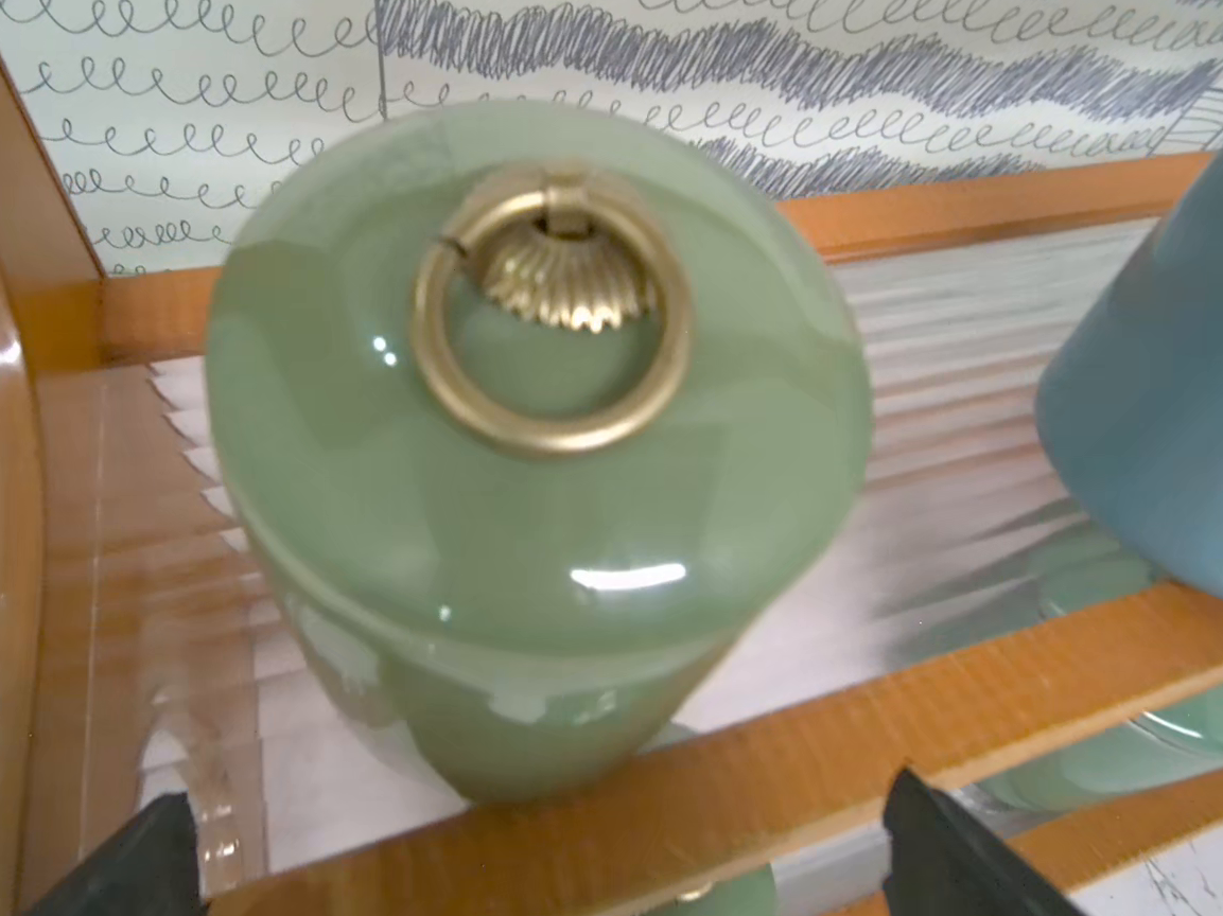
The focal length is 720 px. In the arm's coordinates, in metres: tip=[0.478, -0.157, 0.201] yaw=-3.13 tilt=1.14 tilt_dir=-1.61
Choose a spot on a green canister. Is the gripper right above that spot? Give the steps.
Green canister: at (544, 392)
Going straight down, the gripper lands at: (533, 865)
Offset right in the picture ~ -0.007 m
Offset up in the picture ~ 0.019 m
Picture right, in the arm's axes = (cos(yaw), sin(yaw)) = (cos(-3.13), sin(-3.13)) = (-1.000, -0.012)
Picture up, in the arm's axes = (-sin(yaw), cos(yaw)) = (0.012, -1.000)
Move = offset right * picture right + offset up * picture up = -0.007 * (-1.000, -0.012) + 0.019 * (0.012, -1.000) = (0.007, -0.019) m
New position = tip + move = (0.478, -0.157) + (0.007, -0.019) = (0.485, -0.176) m
Distance to move = sqrt(0.007**2 + (-0.019)**2) = 0.02025 m
Lined up (within 0.02 m)? 0.02025 >= 0.02, so no
